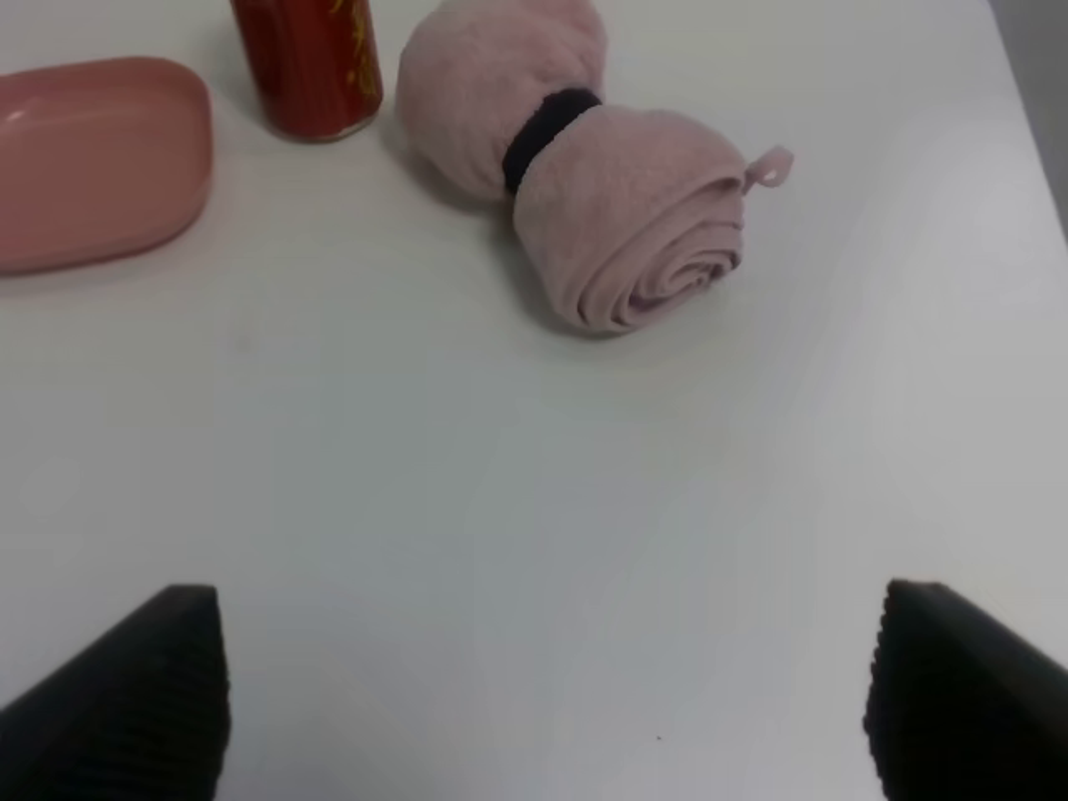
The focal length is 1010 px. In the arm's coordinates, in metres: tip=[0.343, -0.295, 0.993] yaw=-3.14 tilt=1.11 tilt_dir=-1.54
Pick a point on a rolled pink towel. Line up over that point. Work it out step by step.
Rolled pink towel: pixel (583, 184)
Going straight down, the gripper lands: below the image
Gap right in the image ~ 0.015 m
Gap up in the image ~ 0.268 m
Image right, in the arm's axes = (cos(yaw), sin(yaw)) = (cos(-3.14), sin(-3.14)) = (-1.000, -0.002)
Image up, in the arm's axes = (-sin(yaw), cos(yaw)) = (0.002, -1.000)
Move = gap right * image right + gap up * image up = 0.015 * (-1.000, -0.002) + 0.268 * (0.002, -1.000) = (-0.014, -0.268) m
Target = tip + move = (0.343, -0.295) + (-0.014, -0.268) = (0.329, -0.563) m
Length of the move = sqrt((-0.014)**2 + (-0.268)**2) = 0.268 m
Lined up before moving (within 0.02 m)? 0.268 >= 0.02, so no
